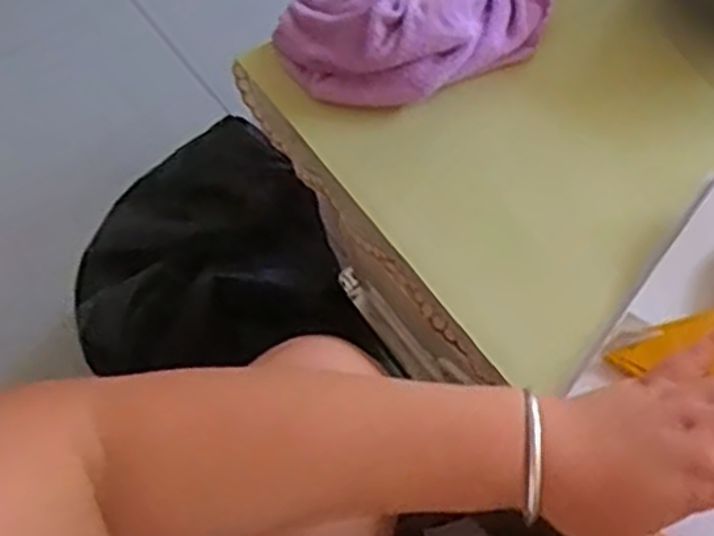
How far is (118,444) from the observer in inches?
14.88

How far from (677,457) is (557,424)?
0.061 meters

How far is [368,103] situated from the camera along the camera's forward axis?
0.629 m

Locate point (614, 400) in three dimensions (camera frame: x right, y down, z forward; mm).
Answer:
(134, 69, 424)

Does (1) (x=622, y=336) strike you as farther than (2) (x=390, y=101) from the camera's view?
No

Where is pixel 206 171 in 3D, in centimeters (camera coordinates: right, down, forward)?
(-16.0, -10.9, 97.6)

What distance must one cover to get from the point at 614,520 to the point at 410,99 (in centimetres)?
34.8

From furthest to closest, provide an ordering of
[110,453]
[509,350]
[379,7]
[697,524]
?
1. [509,350]
2. [379,7]
3. [697,524]
4. [110,453]

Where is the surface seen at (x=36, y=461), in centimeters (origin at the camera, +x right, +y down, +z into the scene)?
(-11.8, 7.2, 35.8)

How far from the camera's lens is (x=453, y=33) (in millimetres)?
597

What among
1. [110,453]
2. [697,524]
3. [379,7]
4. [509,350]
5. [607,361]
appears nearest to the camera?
[110,453]

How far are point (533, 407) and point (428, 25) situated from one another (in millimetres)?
305

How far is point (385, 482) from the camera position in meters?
0.406

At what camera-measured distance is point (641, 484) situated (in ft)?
1.284

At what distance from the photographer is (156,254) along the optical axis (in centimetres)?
98.5

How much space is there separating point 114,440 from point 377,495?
4.64 inches

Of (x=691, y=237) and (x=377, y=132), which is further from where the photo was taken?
(x=377, y=132)

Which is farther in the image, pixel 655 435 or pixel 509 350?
pixel 509 350

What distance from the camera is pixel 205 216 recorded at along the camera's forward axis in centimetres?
97.0

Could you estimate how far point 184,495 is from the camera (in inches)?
15.18

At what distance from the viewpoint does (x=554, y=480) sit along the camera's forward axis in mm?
402

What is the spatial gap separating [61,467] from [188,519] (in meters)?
0.060

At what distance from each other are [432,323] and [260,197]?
1.280 feet
